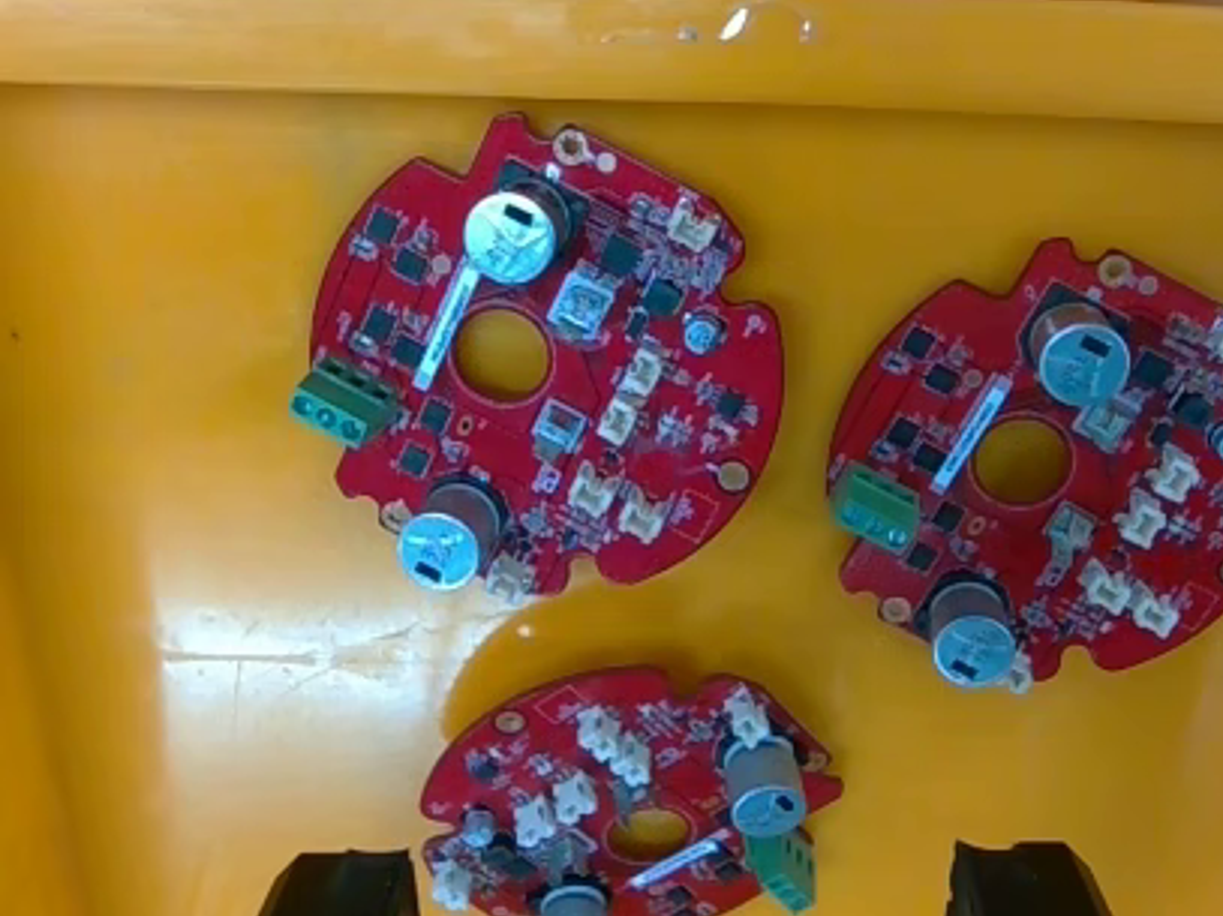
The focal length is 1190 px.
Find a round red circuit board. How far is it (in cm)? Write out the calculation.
Pixel: (647, 412)
Endpoints: (342, 245), (749, 483)
Apparent size = √((749 − 342)² + (483 − 245)²) = 471 px
Physical size ≈ 9.0 cm
Depth = focal length × physical size ÷ apparent size = 1190 × 9.0 ÷ 471 = 22.7 cm
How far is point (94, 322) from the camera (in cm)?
23.0
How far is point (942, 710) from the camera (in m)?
0.269
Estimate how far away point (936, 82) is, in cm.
15.2
